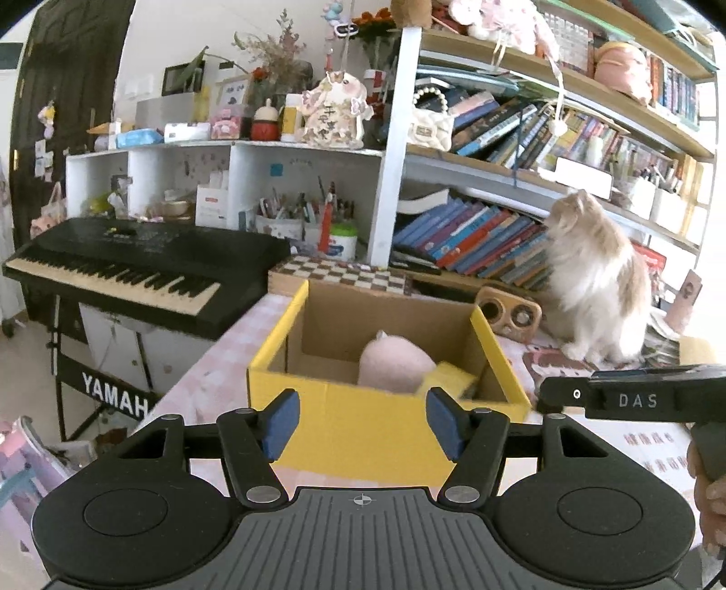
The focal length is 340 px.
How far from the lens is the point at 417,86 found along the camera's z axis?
0.606 metres

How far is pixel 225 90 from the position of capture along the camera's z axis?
84.8cm

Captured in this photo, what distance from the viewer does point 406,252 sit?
0.803m

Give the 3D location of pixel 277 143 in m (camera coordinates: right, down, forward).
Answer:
(-0.211, -0.414, 0.732)

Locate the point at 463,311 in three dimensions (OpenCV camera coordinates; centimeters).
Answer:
(13.3, -0.3, 44.2)

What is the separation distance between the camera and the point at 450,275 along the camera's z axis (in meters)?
0.815

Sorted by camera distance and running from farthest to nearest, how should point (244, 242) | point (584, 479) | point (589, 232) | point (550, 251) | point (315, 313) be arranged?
point (244, 242), point (550, 251), point (589, 232), point (315, 313), point (584, 479)

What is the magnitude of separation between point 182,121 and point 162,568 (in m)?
1.215

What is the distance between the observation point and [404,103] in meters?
0.609

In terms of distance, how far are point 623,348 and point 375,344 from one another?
520mm

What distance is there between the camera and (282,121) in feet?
2.339

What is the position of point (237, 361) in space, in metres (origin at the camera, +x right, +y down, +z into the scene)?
(-0.177, 0.067, 0.449)

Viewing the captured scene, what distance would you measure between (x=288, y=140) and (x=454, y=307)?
0.572m

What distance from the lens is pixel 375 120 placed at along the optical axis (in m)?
0.683

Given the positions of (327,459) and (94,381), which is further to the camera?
(94,381)

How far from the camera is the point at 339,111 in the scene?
2.046 feet

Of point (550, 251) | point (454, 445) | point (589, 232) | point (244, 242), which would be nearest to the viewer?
point (454, 445)

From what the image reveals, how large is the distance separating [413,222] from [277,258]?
336 mm

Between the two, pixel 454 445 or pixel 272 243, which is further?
pixel 272 243

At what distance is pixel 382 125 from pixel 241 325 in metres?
0.530

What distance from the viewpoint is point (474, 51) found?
0.564 meters

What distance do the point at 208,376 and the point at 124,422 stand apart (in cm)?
97.7

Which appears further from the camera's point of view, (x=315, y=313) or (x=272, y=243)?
(x=272, y=243)
